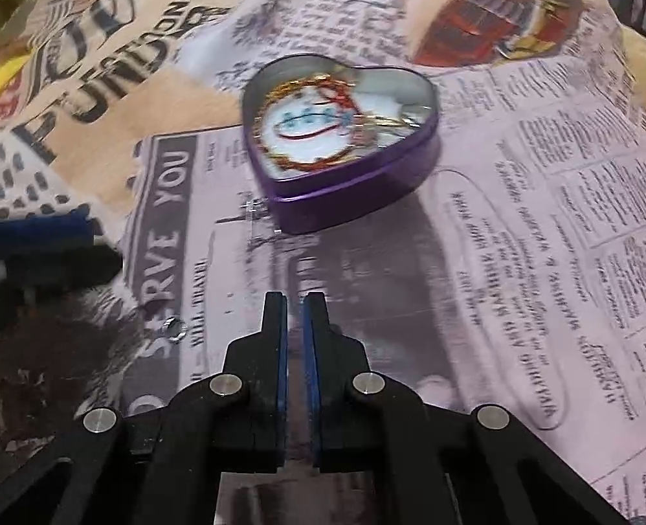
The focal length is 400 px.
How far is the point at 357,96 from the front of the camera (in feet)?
0.65

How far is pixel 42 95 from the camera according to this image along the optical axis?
21.8cm

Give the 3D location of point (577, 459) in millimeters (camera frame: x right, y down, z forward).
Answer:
(89, 71, 106)

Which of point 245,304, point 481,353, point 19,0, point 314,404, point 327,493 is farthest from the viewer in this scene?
point 19,0

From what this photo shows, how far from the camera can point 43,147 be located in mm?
181

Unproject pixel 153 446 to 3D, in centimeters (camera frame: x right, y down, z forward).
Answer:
(-3.1, 3.6, 6.5)

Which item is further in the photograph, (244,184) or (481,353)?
(244,184)

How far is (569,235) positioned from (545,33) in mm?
203

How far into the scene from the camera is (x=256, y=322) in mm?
153

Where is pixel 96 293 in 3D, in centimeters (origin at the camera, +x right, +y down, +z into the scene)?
(-9.8, 1.6, 15.5)

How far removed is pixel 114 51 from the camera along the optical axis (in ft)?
0.81

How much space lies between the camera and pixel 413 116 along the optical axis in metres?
0.18

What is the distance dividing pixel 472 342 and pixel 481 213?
0.06 meters

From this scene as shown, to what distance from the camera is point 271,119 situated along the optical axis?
192mm

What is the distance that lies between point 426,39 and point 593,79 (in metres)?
0.13

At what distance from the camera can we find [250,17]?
235 mm

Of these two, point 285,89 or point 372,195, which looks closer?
point 372,195

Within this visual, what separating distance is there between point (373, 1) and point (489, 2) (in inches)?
3.94

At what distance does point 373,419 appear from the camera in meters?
0.08

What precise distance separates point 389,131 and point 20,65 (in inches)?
23.79

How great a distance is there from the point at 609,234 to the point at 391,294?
0.375 feet

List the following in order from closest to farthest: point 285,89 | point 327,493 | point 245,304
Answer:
point 327,493 → point 245,304 → point 285,89

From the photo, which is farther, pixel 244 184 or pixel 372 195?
pixel 244 184
